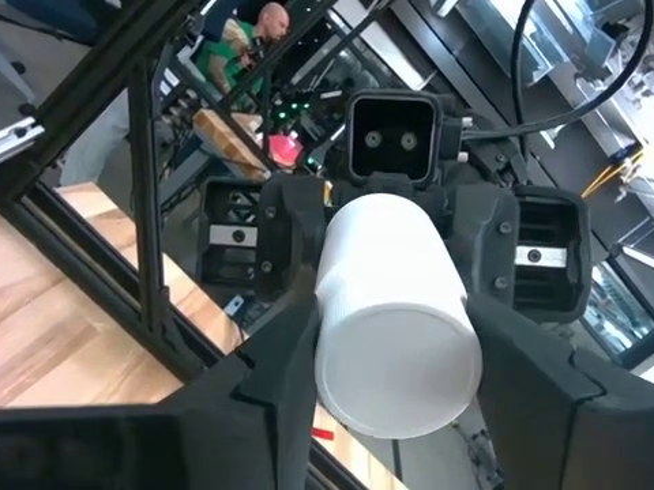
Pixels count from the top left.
Q: Tell me the distance from the viewpoint to the spot at pixel (205, 165).
Options: 149 centimetres | 273 centimetres
A: 149 centimetres
Q: how far is it the spot at pixel (642, 154) to the spot at pixel (17, 249)
Options: 925 centimetres | 454 centimetres
A: 454 centimetres
Q: Next: the spot at pixel (248, 207) or the spot at pixel (631, 302), which is closer to the camera?
Options: the spot at pixel (631, 302) | the spot at pixel (248, 207)
A: the spot at pixel (248, 207)
Q: the spot at pixel (391, 52) or the spot at pixel (17, 249) nearer to camera
Options: the spot at pixel (17, 249) | the spot at pixel (391, 52)
A: the spot at pixel (17, 249)
Q: Tell me the distance from the viewpoint to the spot at pixel (642, 154).
Options: 368 centimetres | 1231 centimetres | 673 centimetres
A: 368 centimetres
Q: what is distance of the spot at pixel (380, 52) to the camera
Options: 565 centimetres | 824 centimetres | 265 centimetres | 387 centimetres
A: 387 centimetres
Q: Tell me how far it is between the spot at pixel (205, 165) and the spot at pixel (248, 207).
Options: 133 centimetres | 241 centimetres | 435 centimetres | 74 centimetres
A: 133 centimetres
